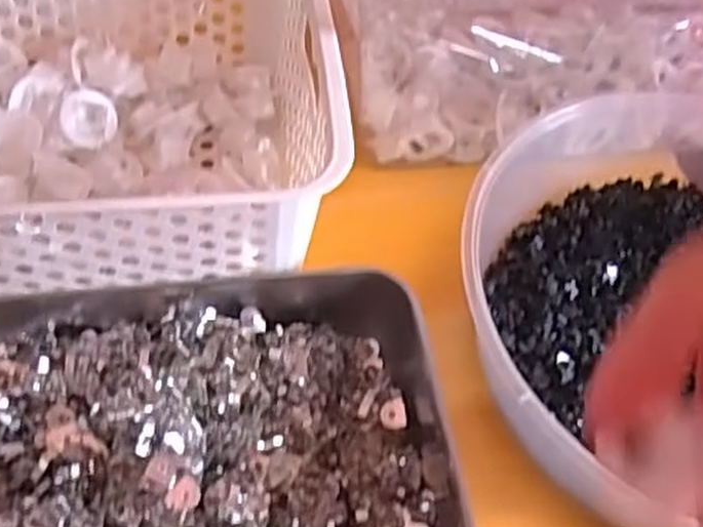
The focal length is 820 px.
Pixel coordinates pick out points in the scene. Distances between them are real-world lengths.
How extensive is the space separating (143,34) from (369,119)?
5.89 inches

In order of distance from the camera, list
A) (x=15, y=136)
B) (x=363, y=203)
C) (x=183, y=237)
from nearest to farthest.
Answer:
1. (x=183, y=237)
2. (x=15, y=136)
3. (x=363, y=203)

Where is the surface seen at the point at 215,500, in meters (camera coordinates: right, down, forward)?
(-0.058, 0.100, 0.362)

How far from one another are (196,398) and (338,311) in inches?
3.23

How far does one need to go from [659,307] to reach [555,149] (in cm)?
31.2

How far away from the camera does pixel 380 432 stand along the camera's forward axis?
391 mm

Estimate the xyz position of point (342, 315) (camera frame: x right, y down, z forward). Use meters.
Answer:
(-0.005, 0.025, 0.413)

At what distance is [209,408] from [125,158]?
0.16 meters

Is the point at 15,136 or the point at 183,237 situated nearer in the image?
the point at 183,237

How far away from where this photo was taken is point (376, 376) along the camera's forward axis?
0.41m

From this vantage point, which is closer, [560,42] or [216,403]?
[216,403]

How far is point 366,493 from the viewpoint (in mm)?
370

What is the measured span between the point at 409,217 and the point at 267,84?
0.402 feet

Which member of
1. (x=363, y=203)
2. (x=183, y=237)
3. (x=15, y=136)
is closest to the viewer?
(x=183, y=237)

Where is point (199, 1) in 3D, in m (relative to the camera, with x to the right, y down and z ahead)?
(-0.091, -0.157, 0.479)

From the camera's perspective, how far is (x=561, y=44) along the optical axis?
54.2 cm

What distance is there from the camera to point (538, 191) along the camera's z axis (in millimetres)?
474

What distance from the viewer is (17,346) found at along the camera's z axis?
38.8 centimetres

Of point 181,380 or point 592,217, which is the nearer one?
point 181,380

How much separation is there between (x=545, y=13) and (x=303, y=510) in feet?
1.28

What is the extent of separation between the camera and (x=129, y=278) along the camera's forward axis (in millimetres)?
378

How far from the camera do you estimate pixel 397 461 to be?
0.38 m

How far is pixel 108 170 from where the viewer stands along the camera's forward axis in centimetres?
44.3
